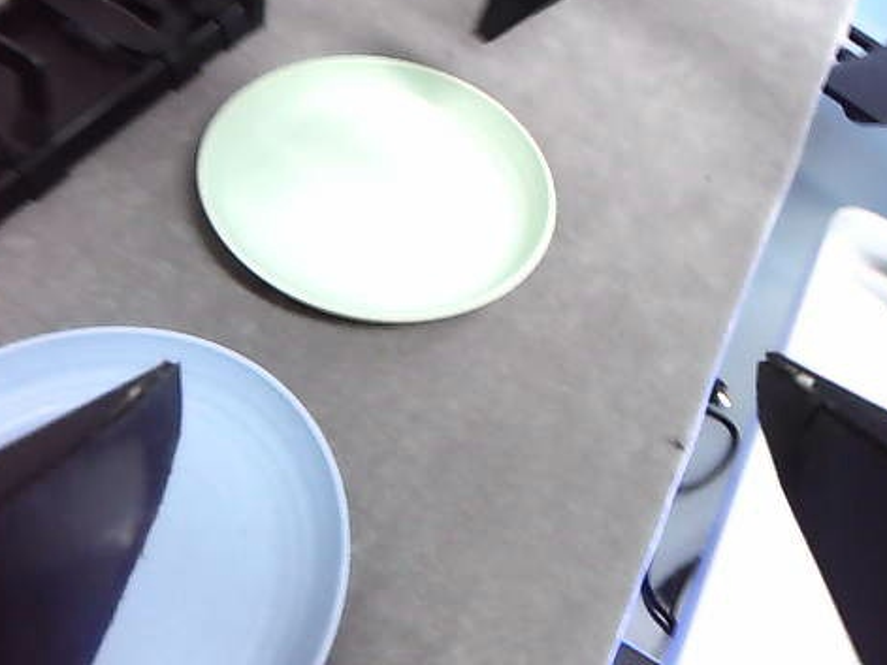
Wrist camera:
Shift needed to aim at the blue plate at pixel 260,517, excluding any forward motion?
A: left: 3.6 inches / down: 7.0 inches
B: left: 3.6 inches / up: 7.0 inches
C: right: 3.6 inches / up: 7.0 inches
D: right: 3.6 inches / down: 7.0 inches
A
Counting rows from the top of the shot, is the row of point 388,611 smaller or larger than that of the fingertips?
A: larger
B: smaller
A
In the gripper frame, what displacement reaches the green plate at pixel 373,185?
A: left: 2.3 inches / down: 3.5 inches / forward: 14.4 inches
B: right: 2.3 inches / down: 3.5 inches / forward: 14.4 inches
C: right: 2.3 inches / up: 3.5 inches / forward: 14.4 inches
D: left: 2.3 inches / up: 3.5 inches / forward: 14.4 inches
A
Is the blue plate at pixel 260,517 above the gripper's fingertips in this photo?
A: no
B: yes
A
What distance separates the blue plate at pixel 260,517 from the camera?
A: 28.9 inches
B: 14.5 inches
B
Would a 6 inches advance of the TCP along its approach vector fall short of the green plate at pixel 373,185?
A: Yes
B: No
A
